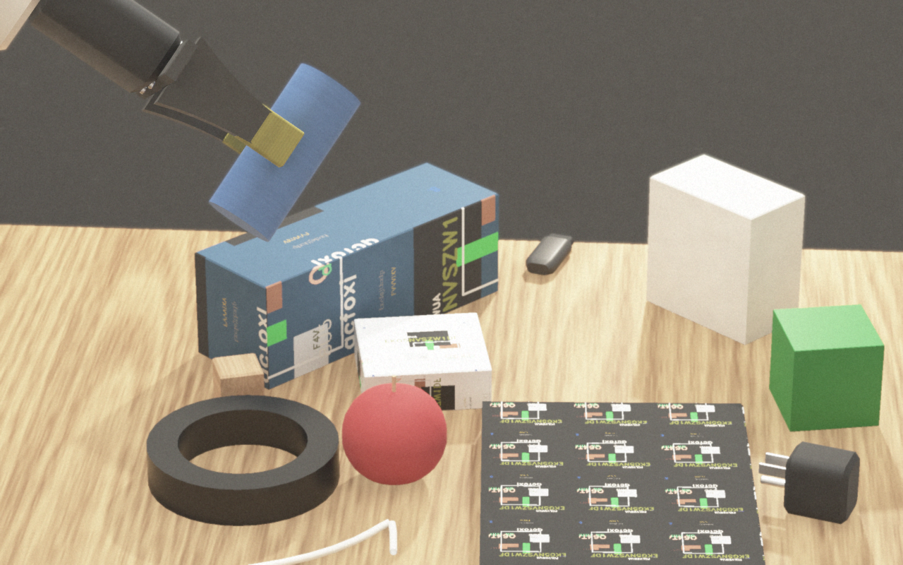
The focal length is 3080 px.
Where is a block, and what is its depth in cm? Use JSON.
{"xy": [826, 367], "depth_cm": 183.8}
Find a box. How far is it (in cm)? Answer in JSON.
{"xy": [347, 270], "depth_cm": 191.5}
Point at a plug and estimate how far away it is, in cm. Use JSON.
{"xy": [815, 481], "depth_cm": 174.7}
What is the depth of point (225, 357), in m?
1.88
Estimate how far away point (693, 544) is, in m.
1.71
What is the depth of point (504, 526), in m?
1.72
